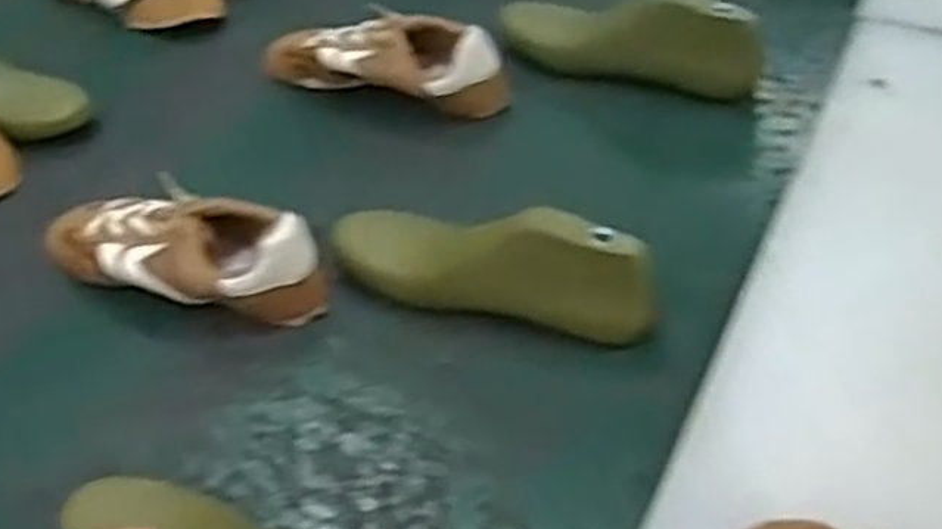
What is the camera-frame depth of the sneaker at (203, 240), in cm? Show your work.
Opposite edges: (49, 224), (328, 285)
Physical span across the view ≈ 20.6 cm
Apparent span = √((328 − 49)² + (285 − 224)²) = 286 px
Focal length ≈ 1080 px
Distance = focal length × physical span / apparent span = 1080 × 20.6 / 286 = 77.8 cm
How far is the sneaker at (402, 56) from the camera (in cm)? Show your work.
Opposite edges: (265, 50), (509, 95)
Physical span across the view ≈ 21.5 cm
Apparent span = √((509 − 265)² + (95 − 50)²) = 248 px
Distance = focal length × physical span / apparent span = 1080 × 21.5 / 248 = 93.6 cm
